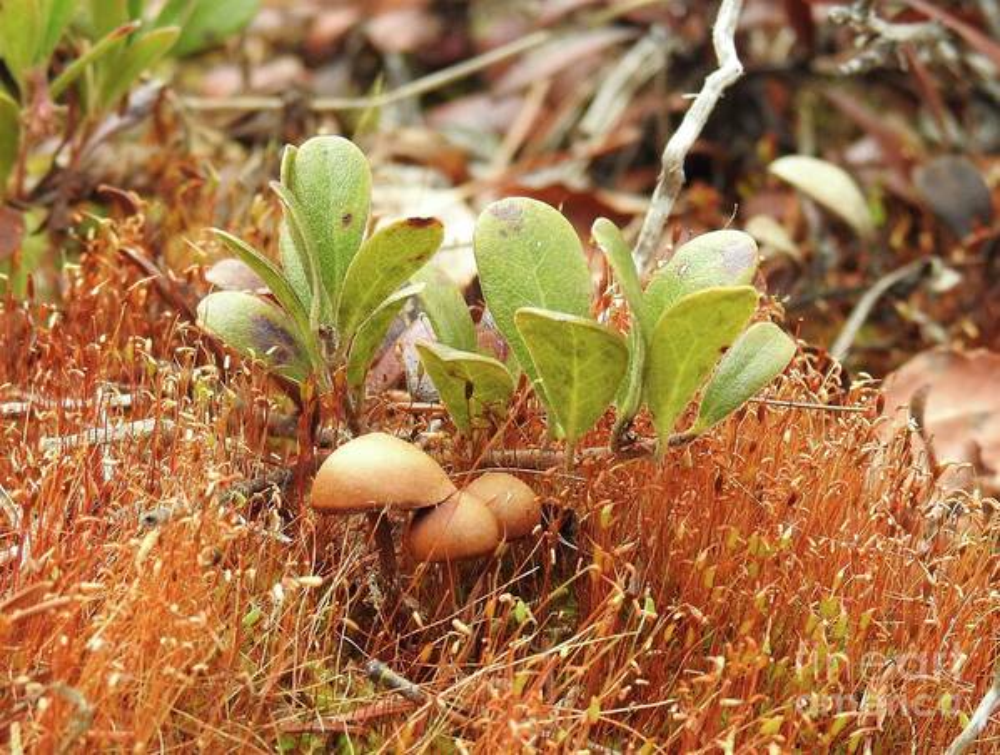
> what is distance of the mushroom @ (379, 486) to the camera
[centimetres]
19.5
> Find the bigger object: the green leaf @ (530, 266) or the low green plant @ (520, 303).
low green plant
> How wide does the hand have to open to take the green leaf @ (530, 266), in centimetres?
1.1
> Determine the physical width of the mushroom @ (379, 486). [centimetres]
1.5
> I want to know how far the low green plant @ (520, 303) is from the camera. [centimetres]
21.3
